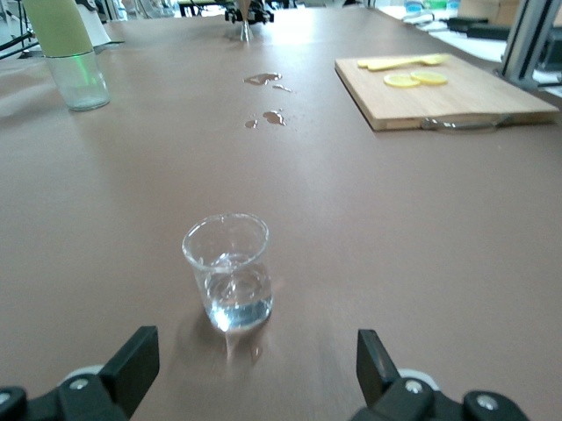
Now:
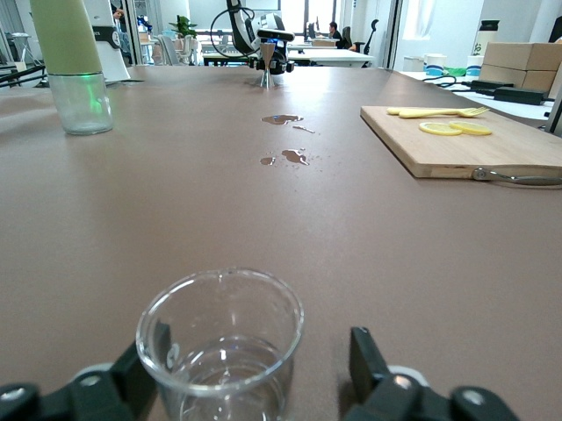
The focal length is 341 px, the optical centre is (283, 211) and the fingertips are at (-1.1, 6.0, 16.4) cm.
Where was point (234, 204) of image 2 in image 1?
[226, 166]
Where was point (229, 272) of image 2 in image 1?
[228, 218]
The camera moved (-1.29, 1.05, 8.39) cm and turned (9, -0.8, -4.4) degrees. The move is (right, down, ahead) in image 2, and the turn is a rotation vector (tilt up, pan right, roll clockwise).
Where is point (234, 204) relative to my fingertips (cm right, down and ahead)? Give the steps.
In image 1: (226, 166)
Lens distortion: small, but there's too little parallax to triangulate reliably
Depth by eye ~ 30.0 cm
Right of the camera = (x - centre x) * depth / focal length = (234 - 283) * 30.0 / 341 = -4.3 cm
Down from the camera = (y - centre y) * depth / focal length = (204 - 211) * 30.0 / 341 = -0.6 cm
Offset = (right, down, depth) - fingertips = (-4.3, -0.6, 30.0) - (-1.1, 6.0, 16.4) = (-3.2, -6.6, 13.6) cm
Between the fingers? no
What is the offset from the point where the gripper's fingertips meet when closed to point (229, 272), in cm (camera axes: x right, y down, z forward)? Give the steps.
In image 1: (228, 218)
Lens distortion: small
Without the rotation = (228, 218) rotated by (-9, 0.8, 4.4) degrees = (230, 268)
Parallax in y = 268 - 272 = -4 px, too small to triangulate
Depth by eye ~ 19.4 cm
Right of the camera = (x - centre x) * depth / focal length = (229 - 283) * 19.4 / 341 = -3.1 cm
Down from the camera = (y - centre y) * depth / focal length = (272 - 211) * 19.4 / 341 = 3.5 cm
Offset = (right, down, depth) - fingertips = (-3.1, 3.5, 19.4) - (-1.1, 6.0, 16.4) = (-2.0, -2.5, 3.0) cm
Between the fingers? no
